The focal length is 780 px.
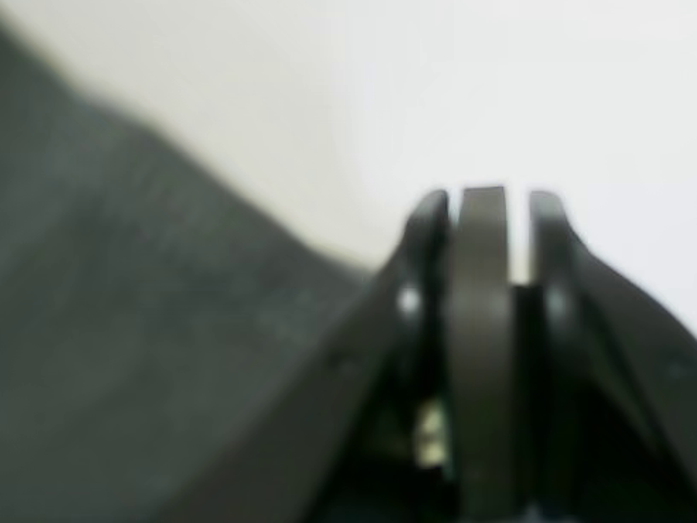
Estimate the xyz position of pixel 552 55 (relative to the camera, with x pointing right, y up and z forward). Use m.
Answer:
(0.041, 0.041, 0.152)

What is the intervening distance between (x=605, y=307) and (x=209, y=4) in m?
0.085

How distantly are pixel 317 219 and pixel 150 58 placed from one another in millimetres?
38

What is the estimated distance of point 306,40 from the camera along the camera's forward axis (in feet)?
0.459

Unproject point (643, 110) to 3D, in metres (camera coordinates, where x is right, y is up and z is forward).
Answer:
(0.064, 0.033, 0.161)

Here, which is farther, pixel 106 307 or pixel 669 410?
pixel 106 307

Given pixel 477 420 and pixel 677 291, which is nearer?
pixel 477 420

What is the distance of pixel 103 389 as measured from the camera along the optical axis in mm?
145

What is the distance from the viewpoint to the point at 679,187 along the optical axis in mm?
168

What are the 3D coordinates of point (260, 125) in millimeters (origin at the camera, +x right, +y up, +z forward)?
(-14, 23, 141)

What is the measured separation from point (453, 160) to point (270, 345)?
0.050 metres

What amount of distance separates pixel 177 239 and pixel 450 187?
0.168 ft

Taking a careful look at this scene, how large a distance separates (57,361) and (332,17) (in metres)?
0.075

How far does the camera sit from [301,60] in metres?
0.140

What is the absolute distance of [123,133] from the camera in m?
0.136

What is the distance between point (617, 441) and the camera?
76 millimetres

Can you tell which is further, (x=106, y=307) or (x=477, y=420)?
(x=106, y=307)

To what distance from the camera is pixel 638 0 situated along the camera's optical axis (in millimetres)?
155

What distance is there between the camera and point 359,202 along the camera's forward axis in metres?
0.149

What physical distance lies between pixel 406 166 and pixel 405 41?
0.023m

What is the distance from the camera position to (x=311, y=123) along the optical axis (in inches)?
5.65
